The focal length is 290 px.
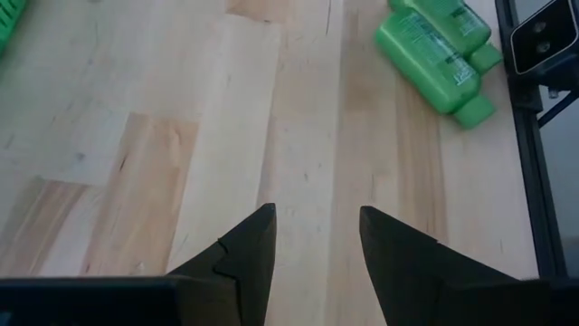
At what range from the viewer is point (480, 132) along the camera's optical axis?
221 mm

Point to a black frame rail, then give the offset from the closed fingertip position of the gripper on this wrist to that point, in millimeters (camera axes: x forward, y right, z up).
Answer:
(534,146), offset (110, 173, 34)

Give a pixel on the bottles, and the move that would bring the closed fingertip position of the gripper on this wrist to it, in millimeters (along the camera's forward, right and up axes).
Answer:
[434, 49], offset (97, 91, 102)

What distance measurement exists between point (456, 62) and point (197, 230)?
20.7 cm

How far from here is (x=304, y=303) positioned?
166mm

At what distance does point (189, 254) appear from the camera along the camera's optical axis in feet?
0.537

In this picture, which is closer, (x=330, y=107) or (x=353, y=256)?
(x=353, y=256)

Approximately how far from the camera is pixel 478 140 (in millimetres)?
219

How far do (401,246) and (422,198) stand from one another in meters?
0.138

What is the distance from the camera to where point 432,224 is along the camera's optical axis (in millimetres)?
193

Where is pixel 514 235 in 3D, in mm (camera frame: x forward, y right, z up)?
(200, 153, -48)

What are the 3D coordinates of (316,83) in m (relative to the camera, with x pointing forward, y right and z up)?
(0.212, 0.018, 0.060)

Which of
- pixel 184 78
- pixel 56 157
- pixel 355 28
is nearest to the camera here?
pixel 56 157

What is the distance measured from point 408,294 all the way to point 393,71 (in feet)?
0.634

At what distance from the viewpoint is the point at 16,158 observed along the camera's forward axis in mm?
164

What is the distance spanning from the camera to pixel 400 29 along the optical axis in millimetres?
209

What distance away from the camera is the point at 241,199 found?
178 millimetres

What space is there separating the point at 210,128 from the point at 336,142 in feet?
0.277
